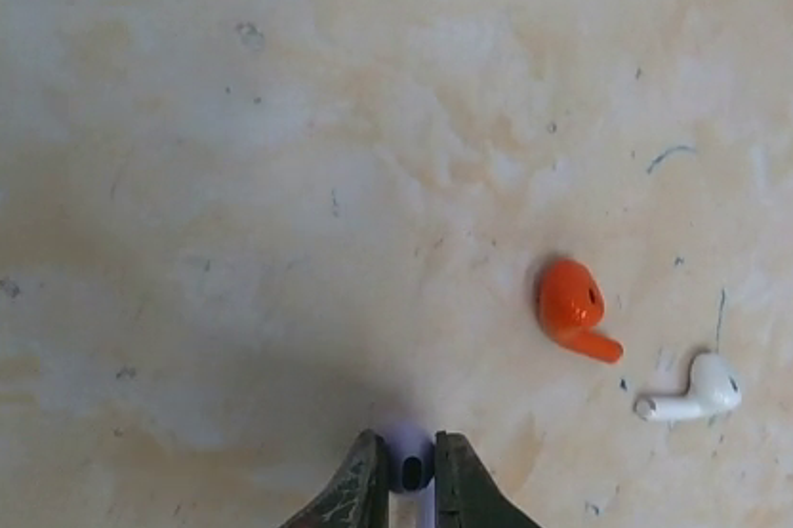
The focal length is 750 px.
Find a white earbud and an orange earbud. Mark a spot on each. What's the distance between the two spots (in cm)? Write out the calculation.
White earbud: pixel (713, 393), depth ~ 20.1 cm
Orange earbud: pixel (570, 298), depth ~ 16.3 cm
Difference across the image ~ 5.1 cm
Depth difference = 20.1 - 16.3 = 3.8 cm
Total distance = sqrt(difference across the image**2 + depth difference**2) = sqrt(5.1**2 + 3.8**2) = 6.4 cm
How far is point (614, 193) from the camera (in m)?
0.18
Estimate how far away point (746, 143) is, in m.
0.20
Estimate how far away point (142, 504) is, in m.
0.13
